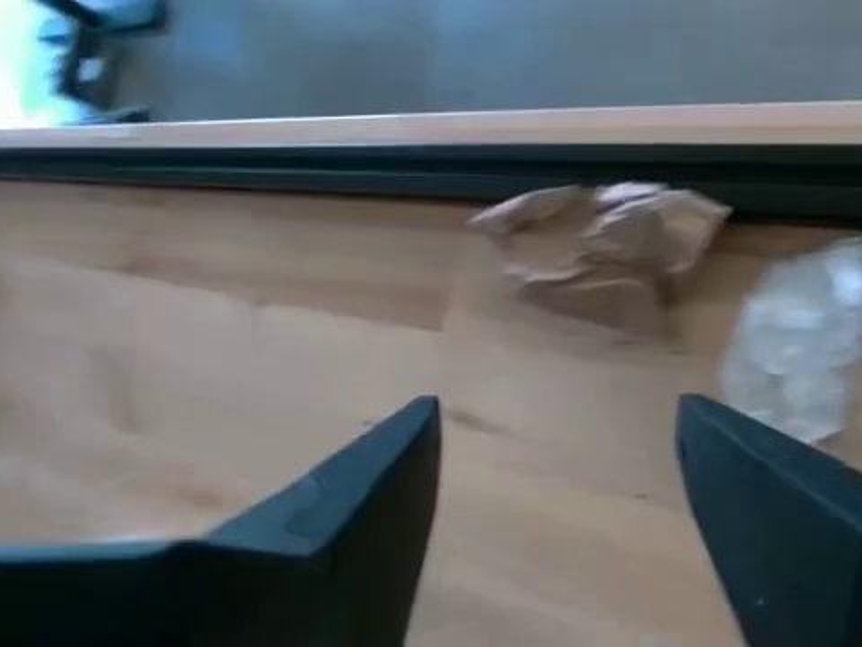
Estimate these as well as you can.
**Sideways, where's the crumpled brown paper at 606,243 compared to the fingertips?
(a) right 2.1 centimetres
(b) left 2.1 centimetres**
a

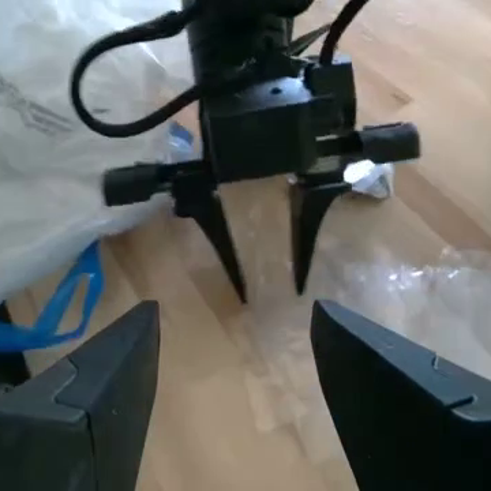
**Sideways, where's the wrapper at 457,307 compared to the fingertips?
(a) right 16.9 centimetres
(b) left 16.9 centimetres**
a

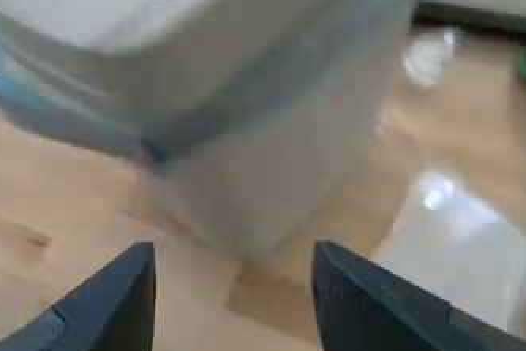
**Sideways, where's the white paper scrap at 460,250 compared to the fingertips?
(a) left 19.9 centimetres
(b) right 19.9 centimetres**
b

